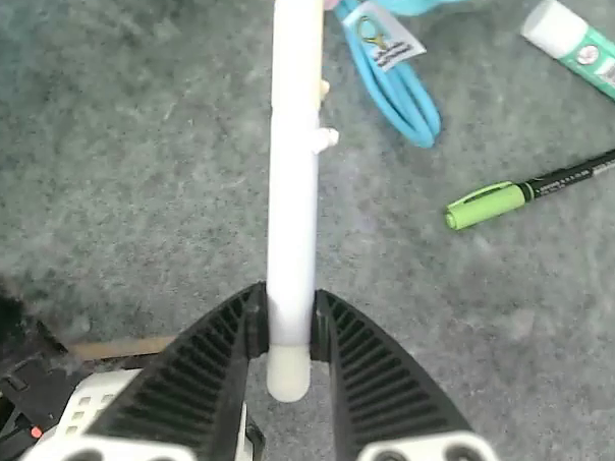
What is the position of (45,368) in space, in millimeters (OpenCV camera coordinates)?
(-130, 69, 233)

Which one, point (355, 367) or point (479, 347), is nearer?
point (355, 367)

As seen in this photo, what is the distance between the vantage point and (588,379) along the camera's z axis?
10.90 inches

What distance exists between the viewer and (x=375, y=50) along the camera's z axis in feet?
0.729

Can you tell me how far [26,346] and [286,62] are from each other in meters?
0.202

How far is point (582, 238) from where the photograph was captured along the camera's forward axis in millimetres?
258

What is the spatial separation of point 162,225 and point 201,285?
37 millimetres

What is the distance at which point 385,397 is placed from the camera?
3.61 inches

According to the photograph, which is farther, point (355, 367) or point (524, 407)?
point (524, 407)

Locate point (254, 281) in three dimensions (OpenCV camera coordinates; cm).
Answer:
(-2.9, 2.7, 24.8)

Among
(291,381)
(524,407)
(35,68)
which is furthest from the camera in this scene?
(524,407)

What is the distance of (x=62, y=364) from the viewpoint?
0.780ft

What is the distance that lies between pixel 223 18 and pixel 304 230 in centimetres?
14.4

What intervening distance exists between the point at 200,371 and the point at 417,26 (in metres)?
0.201

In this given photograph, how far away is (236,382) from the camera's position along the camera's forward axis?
102 millimetres

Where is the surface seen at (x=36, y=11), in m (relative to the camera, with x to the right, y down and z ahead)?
(-0.125, -0.101, 0.215)

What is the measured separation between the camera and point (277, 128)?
126 millimetres

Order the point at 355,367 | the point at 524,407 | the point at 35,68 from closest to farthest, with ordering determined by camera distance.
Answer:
the point at 355,367
the point at 35,68
the point at 524,407

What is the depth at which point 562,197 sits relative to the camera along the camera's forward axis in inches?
9.93

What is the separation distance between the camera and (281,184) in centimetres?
12.6

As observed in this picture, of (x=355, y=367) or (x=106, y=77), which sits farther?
(x=106, y=77)

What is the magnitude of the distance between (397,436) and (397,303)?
0.585ft
